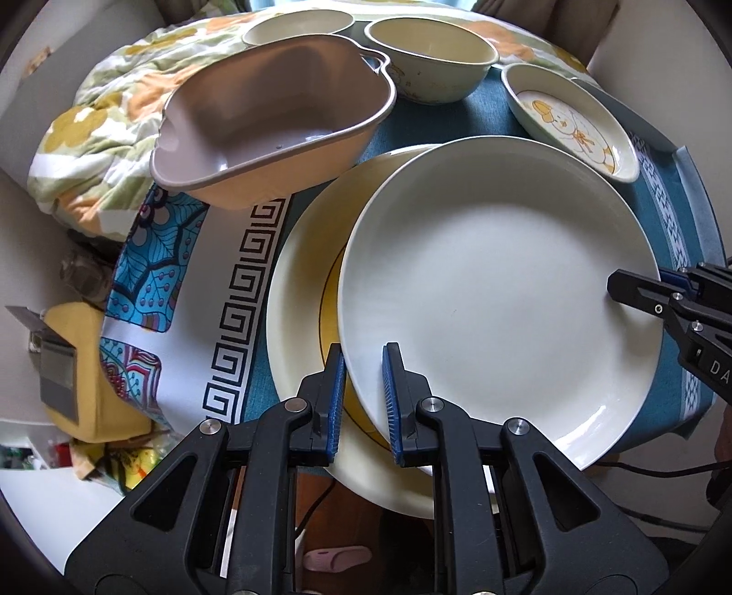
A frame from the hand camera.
[request] depth from camera for the plain white plate near (494, 284)
[reply] Depth: 0.139 m.
[request] Between the point at (452, 340) and the point at (471, 177), what's the distance?
[reply] Straight line: 0.091 m.
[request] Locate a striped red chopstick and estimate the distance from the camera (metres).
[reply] This photo doesn't show any striped red chopstick.
[request] How far does the point at (343, 441) sit from the cream plate near (302, 321)?
[reply] It's about 0.060 m.
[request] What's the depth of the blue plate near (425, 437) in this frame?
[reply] I don't see any blue plate in this image.
[request] The point at (347, 419) closer than 0.07 m to the lens? Reply YES or NO.
[reply] NO.
